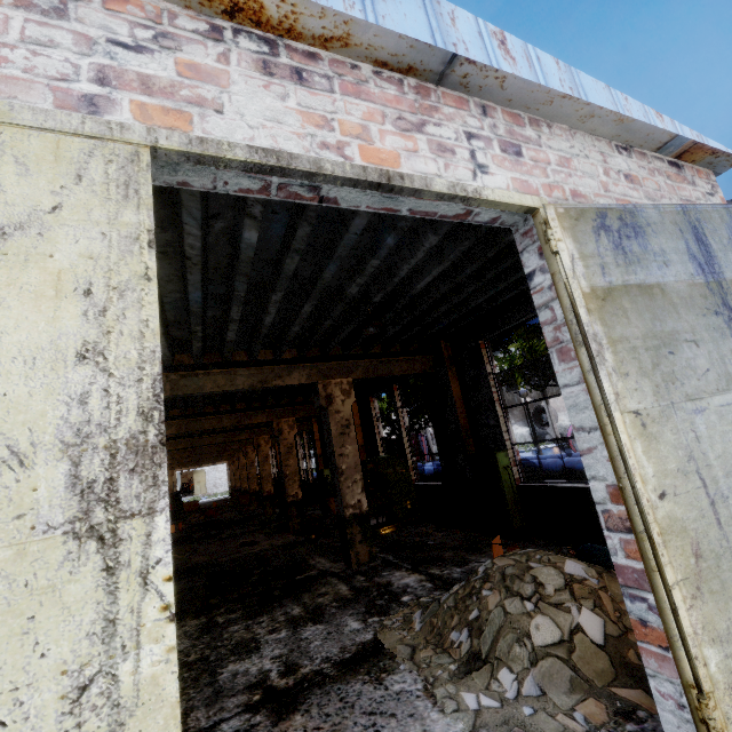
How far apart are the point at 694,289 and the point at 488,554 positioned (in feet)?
18.4

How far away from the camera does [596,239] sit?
2939 millimetres

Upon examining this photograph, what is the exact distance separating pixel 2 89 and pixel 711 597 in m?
4.73

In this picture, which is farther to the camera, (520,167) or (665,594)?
(520,167)

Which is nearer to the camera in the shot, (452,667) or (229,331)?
(452,667)

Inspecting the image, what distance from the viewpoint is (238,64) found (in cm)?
218

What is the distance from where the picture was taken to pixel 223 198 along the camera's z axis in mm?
3336

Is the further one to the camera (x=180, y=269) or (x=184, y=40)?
(x=180, y=269)

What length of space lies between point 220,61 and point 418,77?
1480 millimetres

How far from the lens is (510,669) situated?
334 cm

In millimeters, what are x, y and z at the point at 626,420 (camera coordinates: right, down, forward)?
(1808, 377, 2543)

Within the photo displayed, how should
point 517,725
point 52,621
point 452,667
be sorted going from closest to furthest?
point 52,621 < point 517,725 < point 452,667

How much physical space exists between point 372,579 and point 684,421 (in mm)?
5688

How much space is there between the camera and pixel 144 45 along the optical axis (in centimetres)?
197

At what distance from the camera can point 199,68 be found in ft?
6.77

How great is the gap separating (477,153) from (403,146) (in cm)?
70

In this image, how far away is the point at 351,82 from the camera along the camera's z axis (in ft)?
8.26

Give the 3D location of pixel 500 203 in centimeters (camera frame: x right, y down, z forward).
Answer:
(103, -125, 280)

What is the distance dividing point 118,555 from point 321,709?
10.8ft

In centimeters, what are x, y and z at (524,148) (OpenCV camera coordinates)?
(136, -187, 313)

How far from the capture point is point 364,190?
2436 millimetres

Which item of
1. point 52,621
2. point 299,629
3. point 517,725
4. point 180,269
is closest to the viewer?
point 52,621

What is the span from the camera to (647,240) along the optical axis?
307cm
